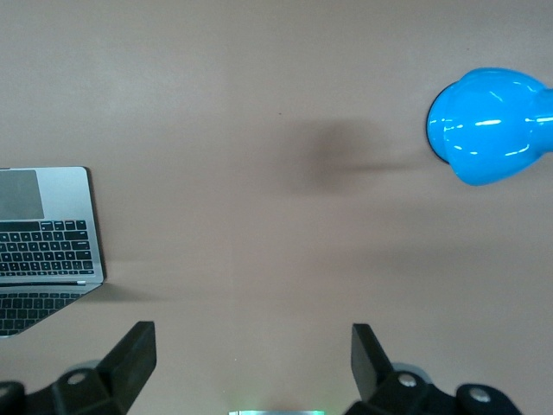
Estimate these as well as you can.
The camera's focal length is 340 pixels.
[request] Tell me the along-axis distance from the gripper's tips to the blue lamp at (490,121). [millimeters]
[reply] 164 mm
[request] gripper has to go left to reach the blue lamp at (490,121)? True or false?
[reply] false
